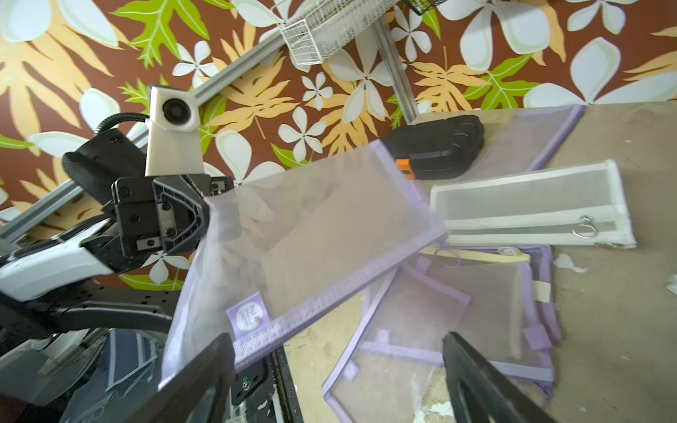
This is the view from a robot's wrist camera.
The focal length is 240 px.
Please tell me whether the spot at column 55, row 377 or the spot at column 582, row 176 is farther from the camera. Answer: The spot at column 55, row 377
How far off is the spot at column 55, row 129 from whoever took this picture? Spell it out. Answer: Forty-eight centimetres
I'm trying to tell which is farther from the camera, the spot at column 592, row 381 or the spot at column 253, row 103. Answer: The spot at column 253, row 103
